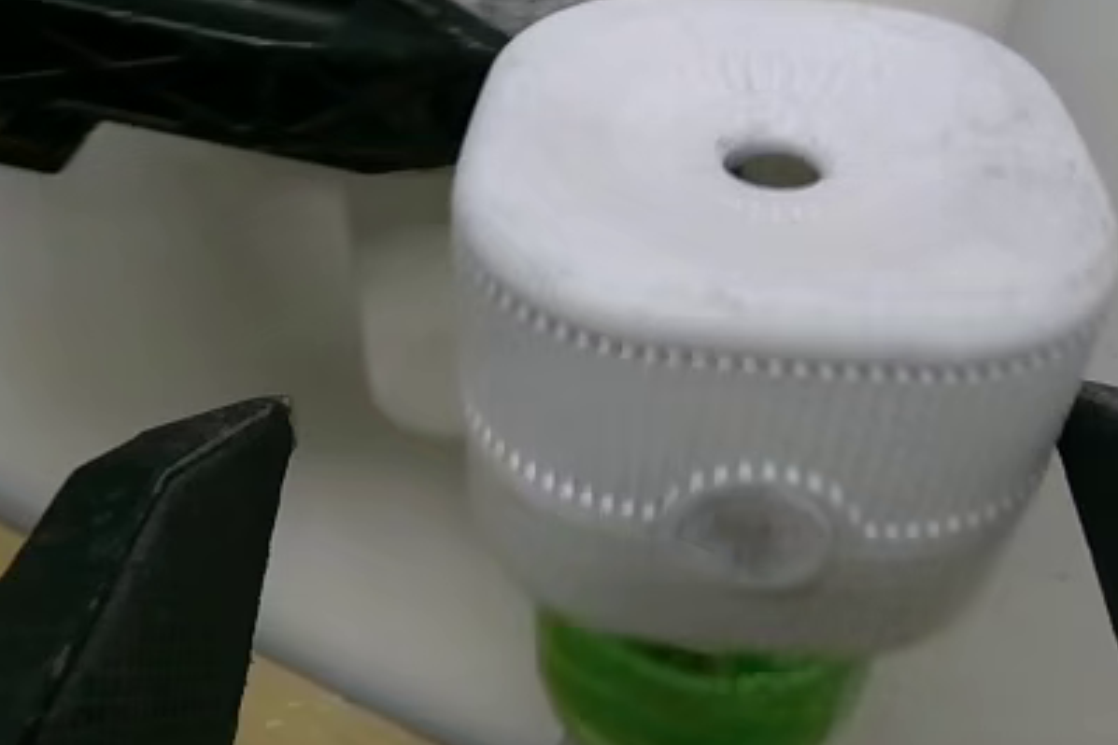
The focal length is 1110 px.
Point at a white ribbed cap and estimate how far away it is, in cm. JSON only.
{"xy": [769, 410], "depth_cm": 8.4}
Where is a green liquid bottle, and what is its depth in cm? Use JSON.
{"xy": [696, 721], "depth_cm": 11.9}
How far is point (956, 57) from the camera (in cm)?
11.1
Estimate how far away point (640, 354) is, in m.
0.08
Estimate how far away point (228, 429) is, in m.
0.09
